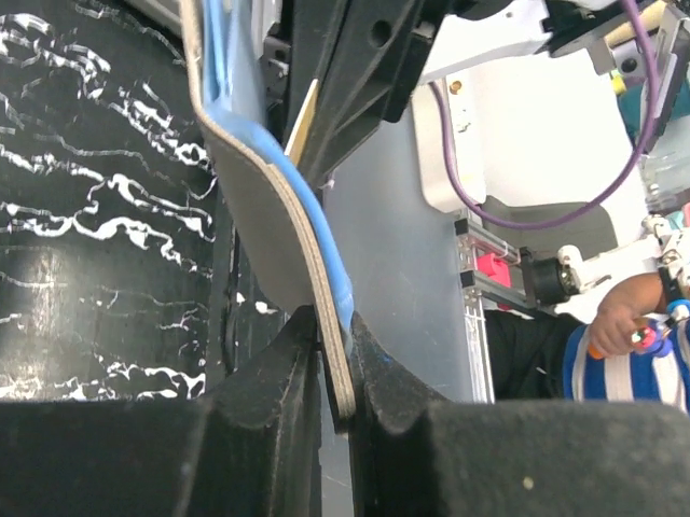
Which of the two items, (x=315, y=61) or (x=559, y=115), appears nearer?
(x=315, y=61)

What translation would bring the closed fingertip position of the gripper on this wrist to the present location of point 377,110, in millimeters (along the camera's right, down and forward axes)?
(22, -92, 82)

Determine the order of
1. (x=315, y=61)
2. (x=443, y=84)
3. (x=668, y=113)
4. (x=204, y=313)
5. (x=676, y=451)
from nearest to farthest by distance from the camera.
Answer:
(x=676, y=451) < (x=315, y=61) < (x=204, y=313) < (x=668, y=113) < (x=443, y=84)

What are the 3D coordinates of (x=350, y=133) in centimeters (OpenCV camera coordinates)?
(0.3, -6.1, 22.6)

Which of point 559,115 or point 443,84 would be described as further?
point 559,115

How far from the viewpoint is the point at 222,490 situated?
45 millimetres

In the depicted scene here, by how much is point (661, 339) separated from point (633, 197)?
1.439m

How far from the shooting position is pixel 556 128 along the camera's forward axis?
236.5cm

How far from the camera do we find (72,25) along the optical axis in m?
0.414

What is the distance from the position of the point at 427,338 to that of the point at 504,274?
0.353m

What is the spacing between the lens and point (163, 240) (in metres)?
0.430

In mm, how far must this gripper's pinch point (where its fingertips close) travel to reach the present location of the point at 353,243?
508

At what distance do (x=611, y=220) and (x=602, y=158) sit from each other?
31.1 centimetres

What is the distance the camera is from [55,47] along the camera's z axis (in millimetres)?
396

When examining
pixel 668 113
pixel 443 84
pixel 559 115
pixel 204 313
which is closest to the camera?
pixel 204 313

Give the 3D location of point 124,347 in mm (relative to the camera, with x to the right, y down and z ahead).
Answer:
(-182, 73, 378)

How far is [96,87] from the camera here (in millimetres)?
416

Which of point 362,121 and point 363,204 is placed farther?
point 363,204

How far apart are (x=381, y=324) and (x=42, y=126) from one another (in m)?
0.460

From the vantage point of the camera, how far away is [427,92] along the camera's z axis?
2.815ft

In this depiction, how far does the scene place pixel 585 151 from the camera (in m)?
2.277

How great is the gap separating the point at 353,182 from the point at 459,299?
32.4cm

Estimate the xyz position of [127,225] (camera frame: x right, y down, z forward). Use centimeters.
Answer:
(-19.2, -2.9, 40.7)

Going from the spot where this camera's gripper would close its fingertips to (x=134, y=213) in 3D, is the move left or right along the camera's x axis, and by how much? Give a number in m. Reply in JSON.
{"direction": "left", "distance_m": 0.184}

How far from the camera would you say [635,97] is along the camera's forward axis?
2308 mm

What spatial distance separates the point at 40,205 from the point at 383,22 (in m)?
0.313

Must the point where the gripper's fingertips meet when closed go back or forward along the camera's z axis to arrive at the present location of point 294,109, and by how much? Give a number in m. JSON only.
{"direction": "forward", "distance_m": 0.034}
